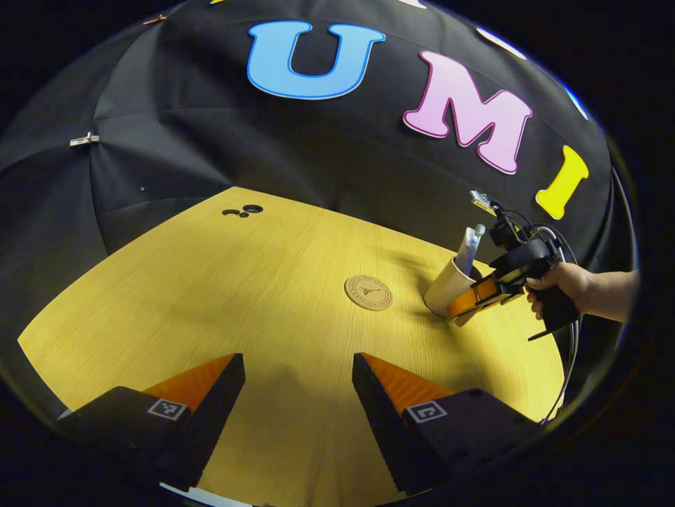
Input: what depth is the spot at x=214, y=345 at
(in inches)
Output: Looks like 8.6 inches.
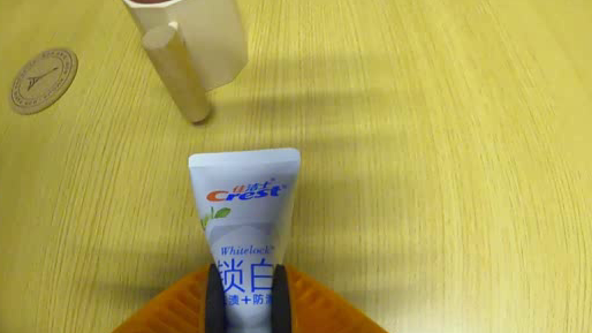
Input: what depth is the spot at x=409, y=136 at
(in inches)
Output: Looks like 10.1 inches.
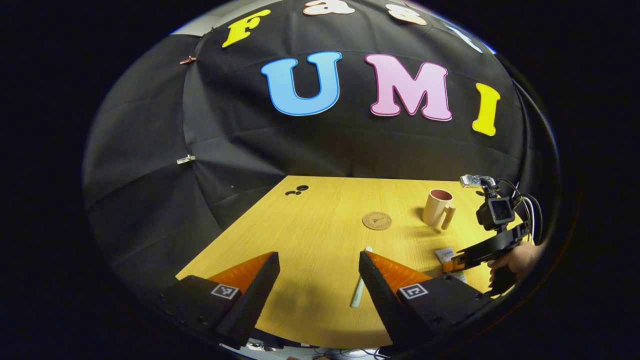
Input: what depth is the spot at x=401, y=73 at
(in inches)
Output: Looks like 15.9 inches.
